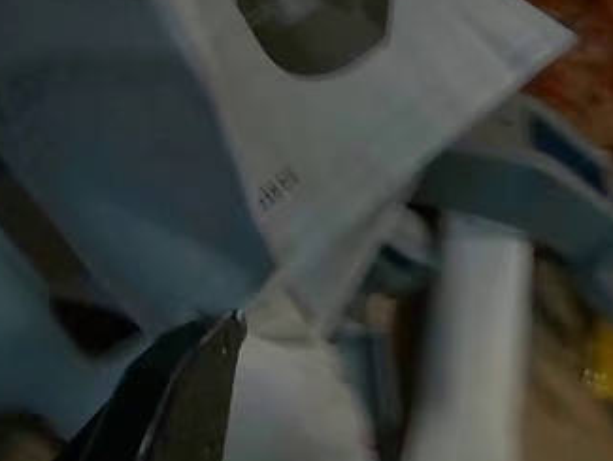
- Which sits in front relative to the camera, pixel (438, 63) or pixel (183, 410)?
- Pixel (183, 410).
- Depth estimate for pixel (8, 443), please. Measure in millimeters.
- 145 mm.
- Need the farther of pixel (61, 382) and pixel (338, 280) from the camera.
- Pixel (338, 280).
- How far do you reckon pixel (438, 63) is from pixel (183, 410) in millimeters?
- 136 mm.
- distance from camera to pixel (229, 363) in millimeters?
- 106 mm.
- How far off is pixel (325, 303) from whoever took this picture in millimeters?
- 166 mm.
